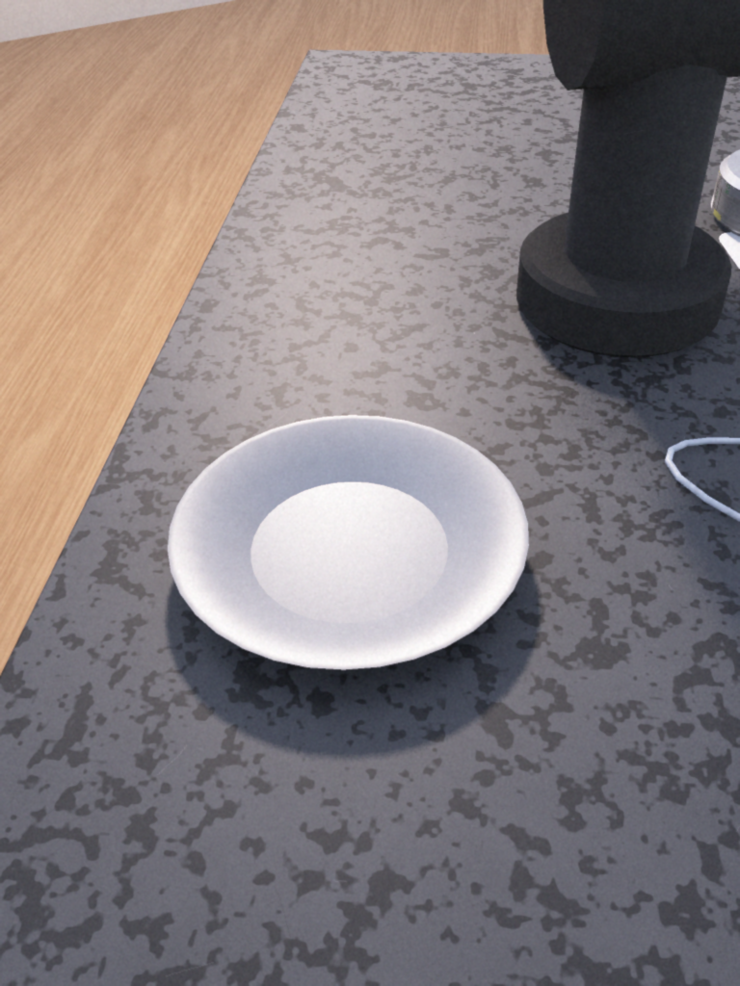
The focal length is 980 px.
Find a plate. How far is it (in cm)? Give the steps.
Position in the image: (348, 542)
Edges: (168, 542), (528, 542)
Size in pixels = 528 − 168 = 360 px
Actual size ≈ 15.1 cm
Distance = focal length × actual size / size in pixels = 980 × 15.1 / 360 = 41.1 cm
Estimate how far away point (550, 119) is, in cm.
78.6
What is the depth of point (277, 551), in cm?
42.8
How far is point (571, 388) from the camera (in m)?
0.52
